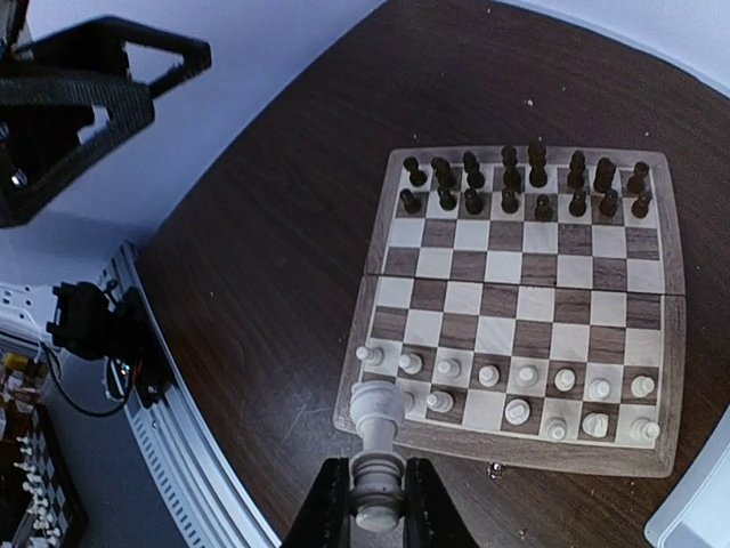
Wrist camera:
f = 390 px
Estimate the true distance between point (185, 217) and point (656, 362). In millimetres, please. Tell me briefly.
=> It's about 615 millimeters.
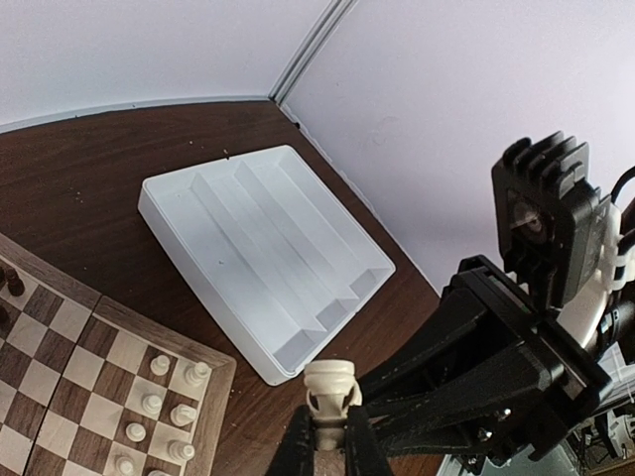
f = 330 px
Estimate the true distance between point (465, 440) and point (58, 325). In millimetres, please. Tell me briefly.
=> It's about 305 millimeters.
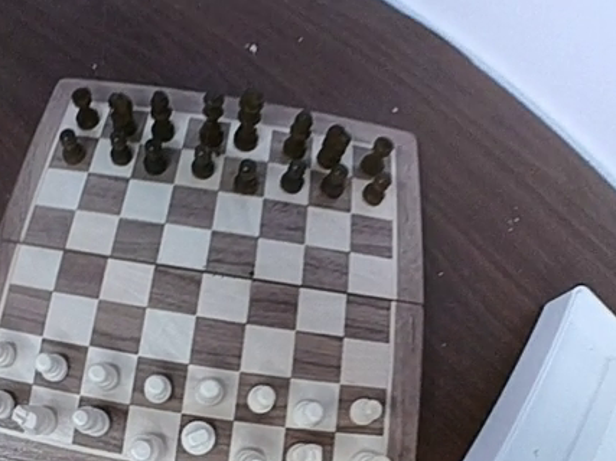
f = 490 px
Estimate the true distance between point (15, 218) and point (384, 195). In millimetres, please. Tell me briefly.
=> It's about 253 millimeters.
